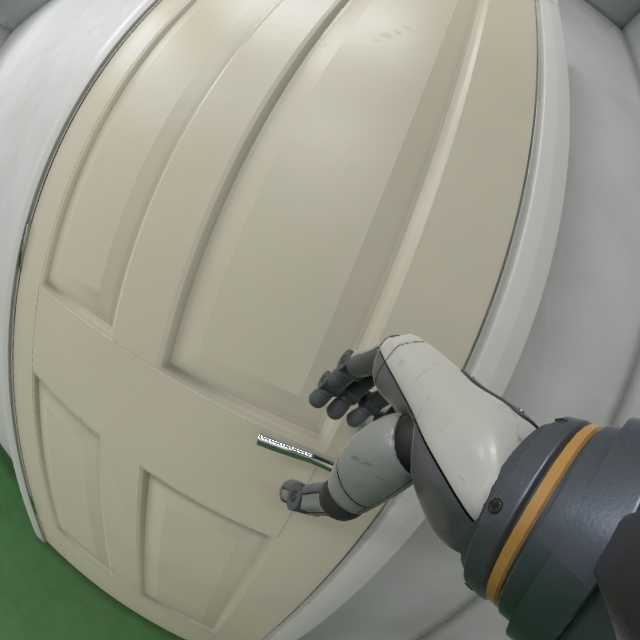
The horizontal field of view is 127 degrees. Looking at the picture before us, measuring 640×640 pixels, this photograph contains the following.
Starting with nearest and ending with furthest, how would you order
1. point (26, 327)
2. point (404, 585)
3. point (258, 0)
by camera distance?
point (258, 0)
point (26, 327)
point (404, 585)

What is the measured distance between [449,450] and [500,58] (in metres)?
0.53

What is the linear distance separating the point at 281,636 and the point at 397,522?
490 mm

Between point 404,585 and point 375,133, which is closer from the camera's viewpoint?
point 375,133

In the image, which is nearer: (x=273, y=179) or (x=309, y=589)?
(x=273, y=179)

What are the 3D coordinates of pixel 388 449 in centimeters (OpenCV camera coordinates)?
(2.3, 4.3, 8.7)

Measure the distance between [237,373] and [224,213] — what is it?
192 millimetres

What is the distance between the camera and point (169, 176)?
30.8 cm

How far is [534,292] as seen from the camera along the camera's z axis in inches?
10.38

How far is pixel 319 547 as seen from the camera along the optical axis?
33.2 centimetres

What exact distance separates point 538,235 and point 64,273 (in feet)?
2.27

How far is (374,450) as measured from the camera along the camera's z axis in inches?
3.55

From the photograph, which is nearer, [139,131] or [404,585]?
[139,131]

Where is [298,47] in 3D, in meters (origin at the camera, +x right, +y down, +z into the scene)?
(-0.030, -0.386, 0.276)

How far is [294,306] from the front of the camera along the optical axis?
31.0 centimetres

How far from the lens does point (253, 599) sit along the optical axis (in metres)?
0.36

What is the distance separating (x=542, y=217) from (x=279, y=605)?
30.10 inches

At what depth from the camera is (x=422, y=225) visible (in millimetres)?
286

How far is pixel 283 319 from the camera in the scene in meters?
0.31

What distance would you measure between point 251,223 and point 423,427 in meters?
0.29

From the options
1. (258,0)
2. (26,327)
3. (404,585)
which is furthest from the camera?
(404,585)

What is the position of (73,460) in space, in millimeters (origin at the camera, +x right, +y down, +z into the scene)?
(-499, 285, 380)

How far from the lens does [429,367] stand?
0.10m
